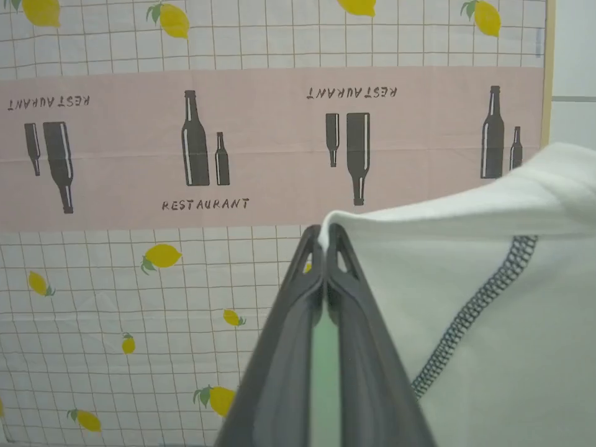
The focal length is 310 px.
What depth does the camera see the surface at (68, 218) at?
It's roughly 24.7 inches from the lens.
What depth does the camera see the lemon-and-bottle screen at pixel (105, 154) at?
It's roughly 23.6 inches from the lens.
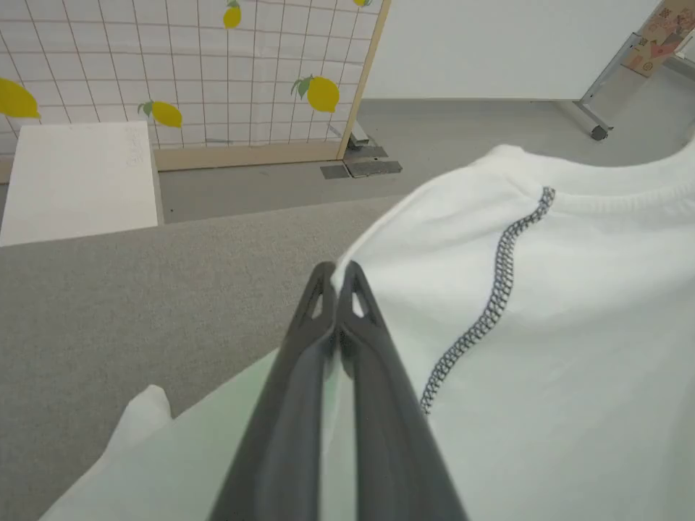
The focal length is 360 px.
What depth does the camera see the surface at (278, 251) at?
It's roughly 12.9 inches from the lens.
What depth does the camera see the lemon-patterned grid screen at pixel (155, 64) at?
It's roughly 23.5 inches from the lens.
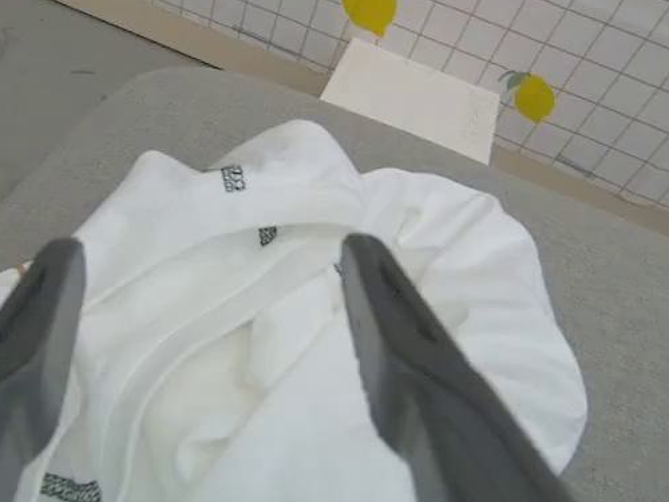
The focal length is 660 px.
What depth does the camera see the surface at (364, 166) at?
It's roughly 16.1 inches from the lens.
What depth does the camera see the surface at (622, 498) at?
It's roughly 12.0 inches from the lens.
